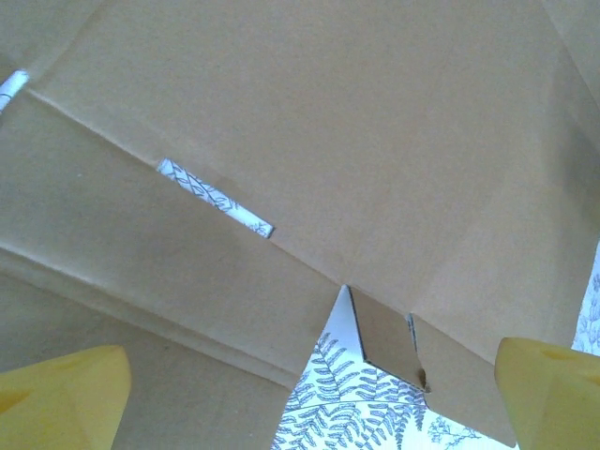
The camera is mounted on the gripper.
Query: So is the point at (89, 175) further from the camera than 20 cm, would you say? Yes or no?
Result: No.
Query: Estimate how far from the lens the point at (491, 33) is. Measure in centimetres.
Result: 26.0 cm.
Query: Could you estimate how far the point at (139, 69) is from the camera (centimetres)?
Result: 14.3 cm.
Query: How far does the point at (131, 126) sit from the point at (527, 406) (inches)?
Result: 6.1 in.
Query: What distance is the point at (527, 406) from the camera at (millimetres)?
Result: 81 mm.
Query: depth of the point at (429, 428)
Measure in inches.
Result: 9.1 in.
